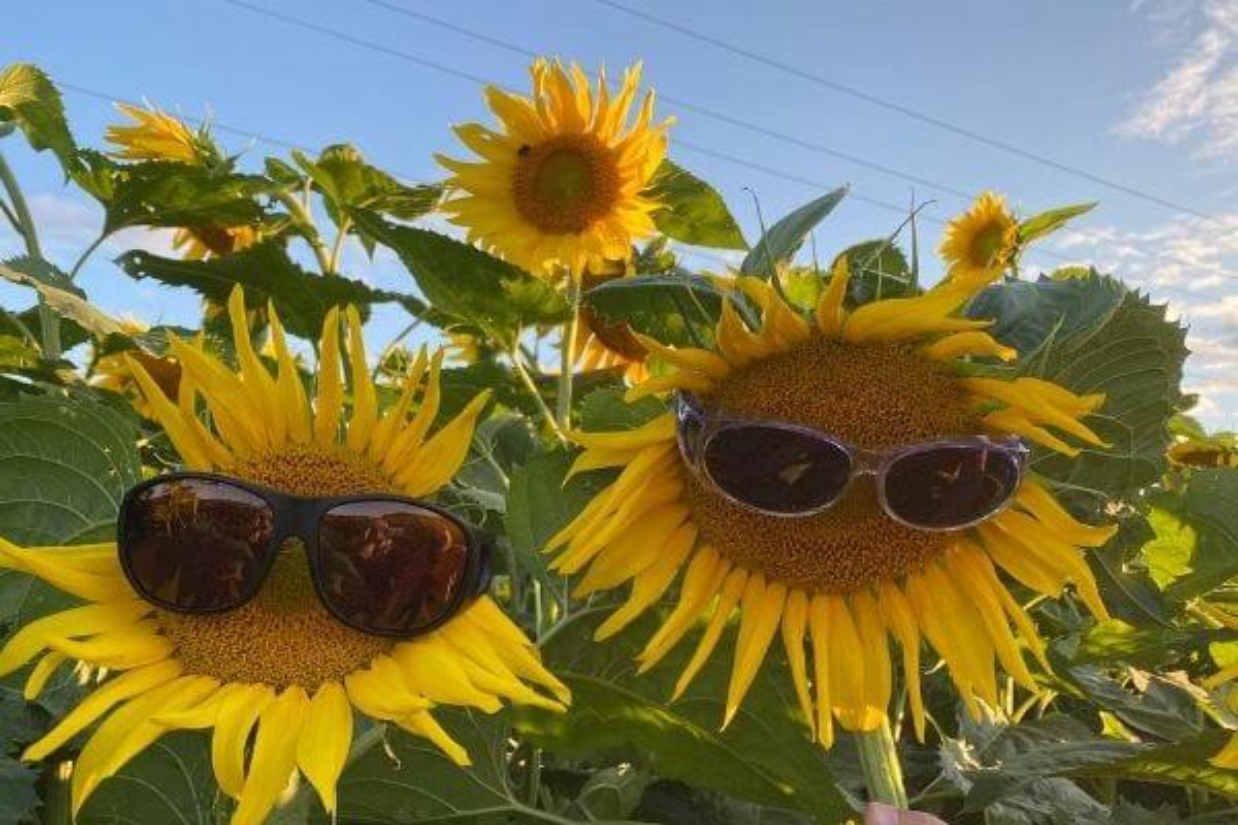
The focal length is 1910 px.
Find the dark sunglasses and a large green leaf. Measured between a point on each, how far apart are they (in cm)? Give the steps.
Dark sunglasses: pixel (333, 535), depth: about 75.1 cm
Large green leaf: pixel (267, 283), depth: about 109.9 cm
Gap in the image plane: about 15.2 cm
Depth gap = 109.9 - 75.1 = 34.8 cm
Total distance = sqrt(gap in the image plane^2 + depth gap^2) = sqrt(15.2^2 + 34.8^2) = 38.0 cm
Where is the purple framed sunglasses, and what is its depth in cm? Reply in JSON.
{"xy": [836, 463], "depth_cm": 77.0}
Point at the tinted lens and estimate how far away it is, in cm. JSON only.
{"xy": [197, 543], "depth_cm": 74.6}
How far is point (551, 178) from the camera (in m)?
1.398
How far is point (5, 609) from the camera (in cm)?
83.7
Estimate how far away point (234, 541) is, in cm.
75.0
